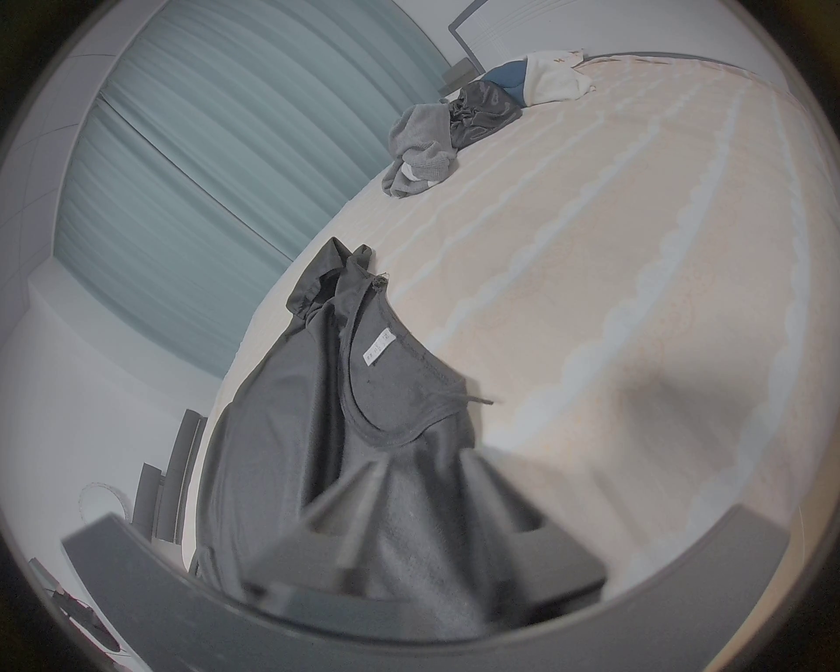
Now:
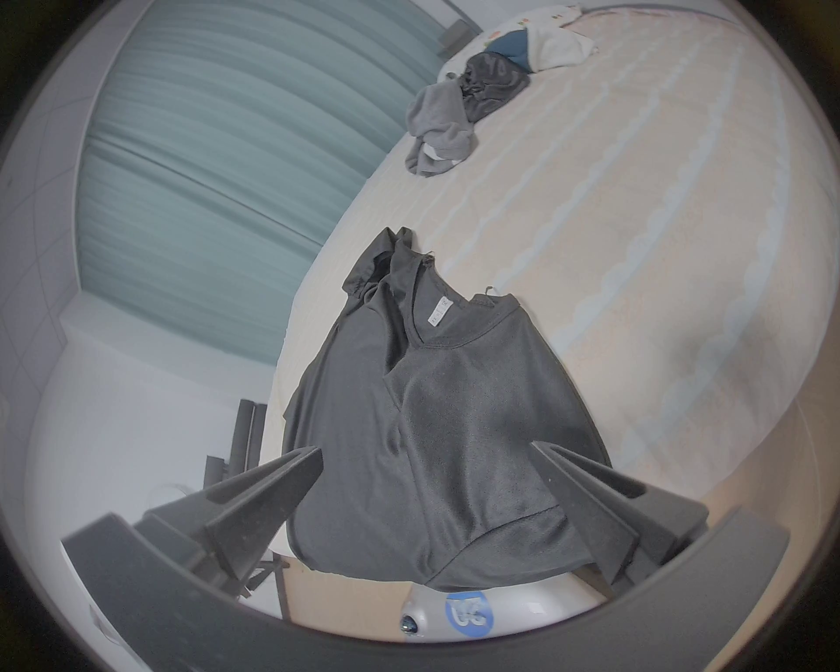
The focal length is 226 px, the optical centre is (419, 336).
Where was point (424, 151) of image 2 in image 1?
[402, 171]
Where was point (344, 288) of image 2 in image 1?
[288, 306]
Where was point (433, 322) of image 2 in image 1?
[368, 359]
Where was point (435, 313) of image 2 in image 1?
[373, 348]
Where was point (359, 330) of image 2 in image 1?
[296, 357]
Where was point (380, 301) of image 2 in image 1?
[318, 326]
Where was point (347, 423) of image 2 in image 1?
[263, 467]
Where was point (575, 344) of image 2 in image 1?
[560, 416]
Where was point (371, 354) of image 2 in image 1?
[300, 388]
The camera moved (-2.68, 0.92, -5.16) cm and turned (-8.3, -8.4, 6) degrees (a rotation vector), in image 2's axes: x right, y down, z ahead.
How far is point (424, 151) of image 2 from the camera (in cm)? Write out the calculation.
Same point in image 1: (402, 171)
Lens distortion: too large to triangulate
Estimated depth ≈ 37.2 cm
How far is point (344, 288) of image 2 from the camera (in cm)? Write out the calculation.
Same point in image 1: (288, 306)
Lens distortion: too large to triangulate
Estimated depth ≈ 39.3 cm
